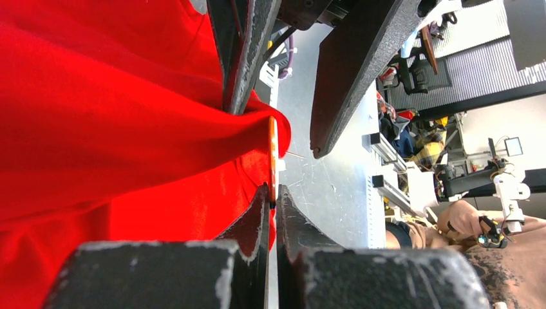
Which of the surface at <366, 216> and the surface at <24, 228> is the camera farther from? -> surface at <366, 216>
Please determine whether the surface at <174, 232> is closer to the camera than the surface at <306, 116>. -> Yes.
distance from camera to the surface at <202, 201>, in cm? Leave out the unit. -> 25.8
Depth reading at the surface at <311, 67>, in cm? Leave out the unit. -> 50.4
